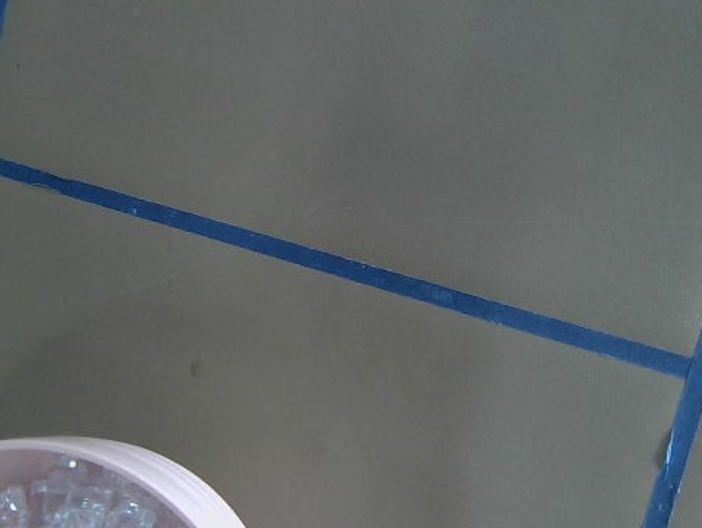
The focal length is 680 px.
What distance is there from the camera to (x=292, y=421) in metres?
0.345

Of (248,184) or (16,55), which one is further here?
(16,55)

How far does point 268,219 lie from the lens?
0.347m

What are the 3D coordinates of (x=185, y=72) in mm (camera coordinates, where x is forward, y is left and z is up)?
(355, 88, 102)

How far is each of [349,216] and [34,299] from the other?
0.181 metres

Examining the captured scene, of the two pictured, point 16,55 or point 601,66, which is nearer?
point 601,66

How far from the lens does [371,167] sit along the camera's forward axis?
0.338 m

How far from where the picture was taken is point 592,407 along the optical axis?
0.321 meters

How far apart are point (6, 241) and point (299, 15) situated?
0.668 feet

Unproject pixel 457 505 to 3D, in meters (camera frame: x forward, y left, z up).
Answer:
(0.331, -0.051, -0.116)

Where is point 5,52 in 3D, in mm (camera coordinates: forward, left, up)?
(373, 195, 120)

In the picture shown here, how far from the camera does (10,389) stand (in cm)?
37.1

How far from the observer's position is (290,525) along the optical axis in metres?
0.345

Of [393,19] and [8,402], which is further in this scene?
[8,402]

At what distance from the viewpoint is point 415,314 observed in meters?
0.335

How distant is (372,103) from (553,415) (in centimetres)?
17.4

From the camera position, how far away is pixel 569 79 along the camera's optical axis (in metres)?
0.323

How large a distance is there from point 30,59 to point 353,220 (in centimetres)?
20.6

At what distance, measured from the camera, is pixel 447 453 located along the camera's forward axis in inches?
13.08

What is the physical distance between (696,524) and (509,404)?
0.096 metres

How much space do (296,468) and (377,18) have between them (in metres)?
0.230
